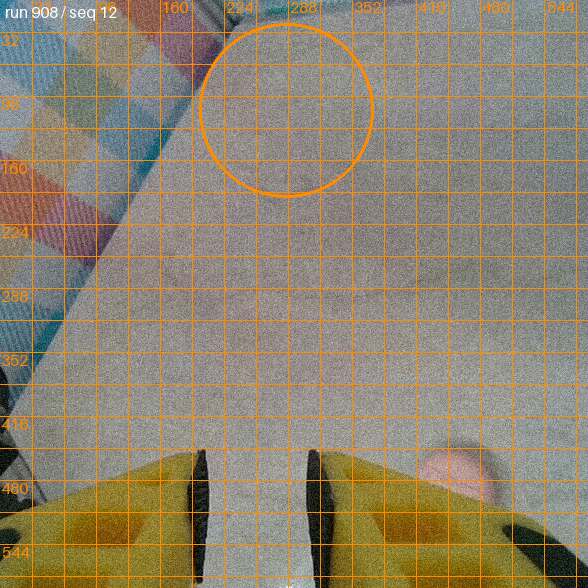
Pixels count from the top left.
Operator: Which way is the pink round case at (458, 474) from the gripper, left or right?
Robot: right
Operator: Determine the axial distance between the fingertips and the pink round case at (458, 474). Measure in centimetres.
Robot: 15.5 centimeters
